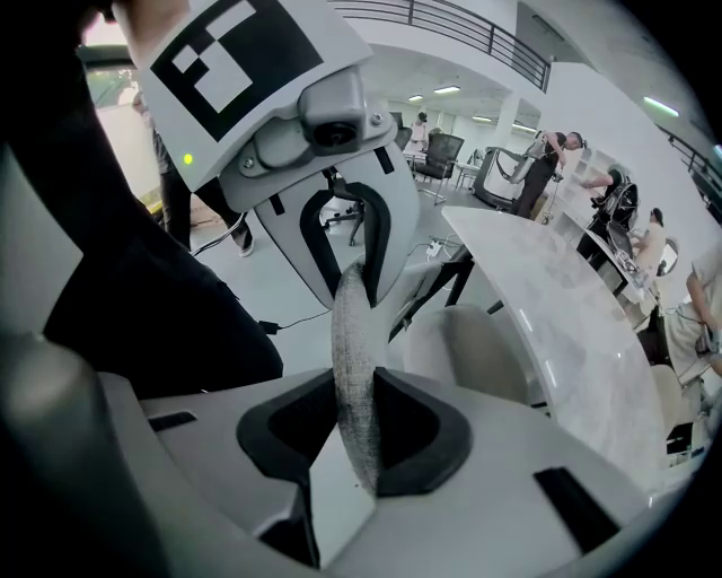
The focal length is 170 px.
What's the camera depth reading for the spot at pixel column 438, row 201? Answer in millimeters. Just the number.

2313

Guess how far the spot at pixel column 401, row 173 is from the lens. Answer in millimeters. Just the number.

85

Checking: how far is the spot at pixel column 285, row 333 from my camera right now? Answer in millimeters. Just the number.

1020

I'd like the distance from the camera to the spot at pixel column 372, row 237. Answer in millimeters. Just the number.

114

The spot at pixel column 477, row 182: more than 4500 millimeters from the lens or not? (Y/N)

N

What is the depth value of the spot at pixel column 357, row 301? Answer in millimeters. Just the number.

122

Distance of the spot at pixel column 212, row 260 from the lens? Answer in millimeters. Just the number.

1394

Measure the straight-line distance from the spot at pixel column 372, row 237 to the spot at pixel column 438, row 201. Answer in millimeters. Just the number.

2785

